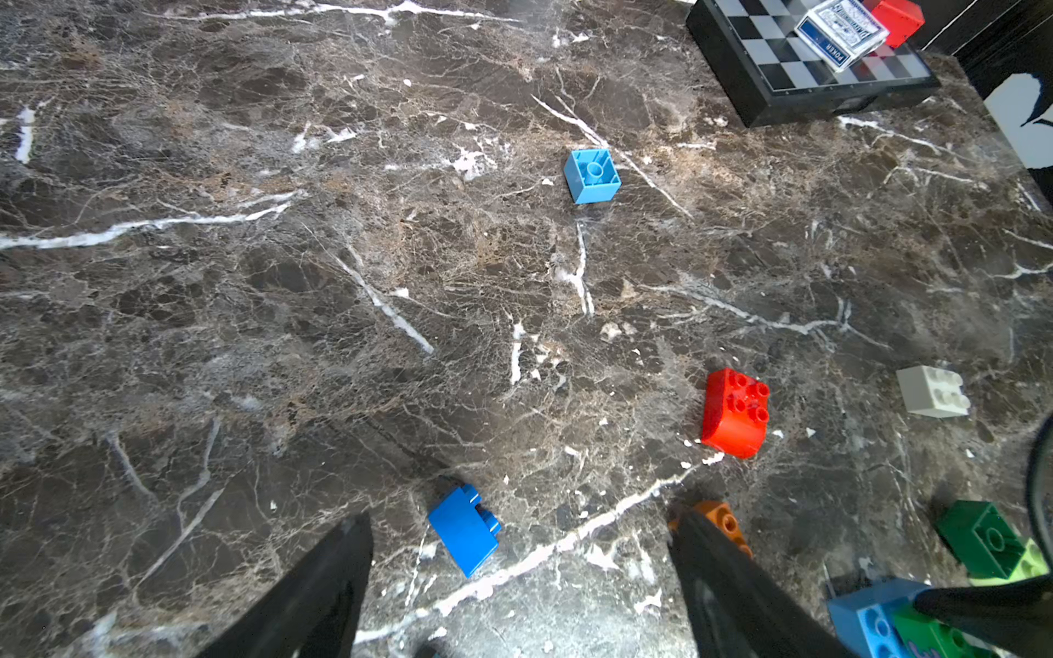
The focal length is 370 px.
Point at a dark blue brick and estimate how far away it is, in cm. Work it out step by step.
Pixel: (464, 529)
Opposite edges: (445, 498), (488, 557)
Apparent size = sqrt((488 - 445)^2 + (557 - 498)^2) = 73 px
True size ≈ 3.2 cm
Distance = focal length * true size / apparent size = 370 * 3.2 / 73 = 16.2 cm
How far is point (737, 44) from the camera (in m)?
0.369
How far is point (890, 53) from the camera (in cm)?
42.4
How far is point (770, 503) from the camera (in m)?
0.243
